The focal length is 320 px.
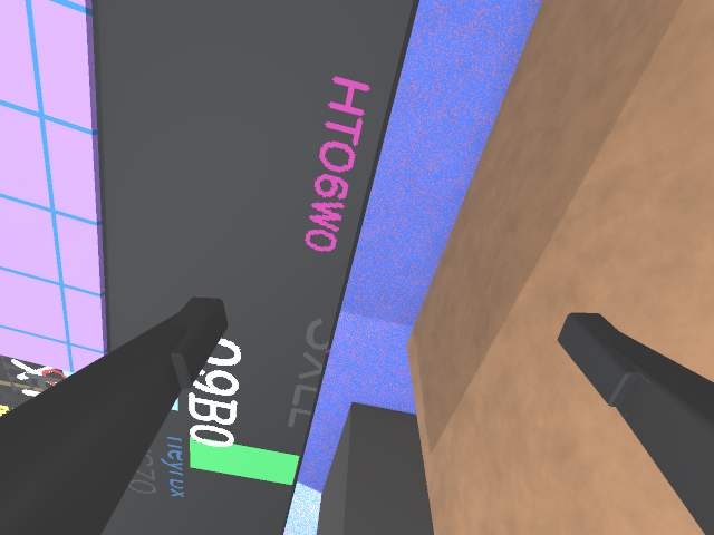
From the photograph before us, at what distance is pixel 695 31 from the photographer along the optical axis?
0.31 metres

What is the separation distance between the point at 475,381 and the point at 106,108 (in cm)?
60.8

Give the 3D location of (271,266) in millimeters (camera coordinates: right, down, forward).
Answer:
(-39, 0, 145)

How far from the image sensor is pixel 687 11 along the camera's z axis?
0.32 metres

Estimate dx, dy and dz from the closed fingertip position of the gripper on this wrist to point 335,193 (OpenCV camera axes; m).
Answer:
(-0.019, -0.045, 0.037)

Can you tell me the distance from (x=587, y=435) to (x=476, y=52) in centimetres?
73.7

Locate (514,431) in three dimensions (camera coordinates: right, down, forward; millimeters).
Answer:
(218, 227, 439)

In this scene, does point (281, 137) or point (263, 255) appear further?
point (263, 255)

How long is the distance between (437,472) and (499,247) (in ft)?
1.51

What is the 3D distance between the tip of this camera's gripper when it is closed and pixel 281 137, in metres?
0.08

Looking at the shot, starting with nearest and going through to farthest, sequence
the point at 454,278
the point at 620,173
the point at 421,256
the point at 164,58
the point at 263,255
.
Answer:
the point at 164,58, the point at 263,255, the point at 620,173, the point at 454,278, the point at 421,256

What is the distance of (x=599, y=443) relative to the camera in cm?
31.4

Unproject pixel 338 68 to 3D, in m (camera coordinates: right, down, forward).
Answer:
(-0.006, -0.068, 0.109)

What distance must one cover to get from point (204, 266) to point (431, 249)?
81.3 centimetres

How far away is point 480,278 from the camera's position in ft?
2.12

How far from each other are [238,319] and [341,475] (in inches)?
43.77

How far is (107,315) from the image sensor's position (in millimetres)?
161

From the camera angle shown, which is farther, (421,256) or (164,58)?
(421,256)

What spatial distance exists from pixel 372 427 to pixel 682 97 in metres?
1.13

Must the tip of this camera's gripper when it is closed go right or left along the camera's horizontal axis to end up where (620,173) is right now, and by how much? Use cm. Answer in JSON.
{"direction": "right", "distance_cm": 28.9}

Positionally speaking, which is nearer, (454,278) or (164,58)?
(164,58)

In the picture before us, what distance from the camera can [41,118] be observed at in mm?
117

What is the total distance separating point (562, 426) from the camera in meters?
0.36

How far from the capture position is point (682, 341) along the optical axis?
0.860 feet

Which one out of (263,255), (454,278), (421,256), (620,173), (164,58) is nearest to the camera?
(164,58)

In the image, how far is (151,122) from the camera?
11.9 cm
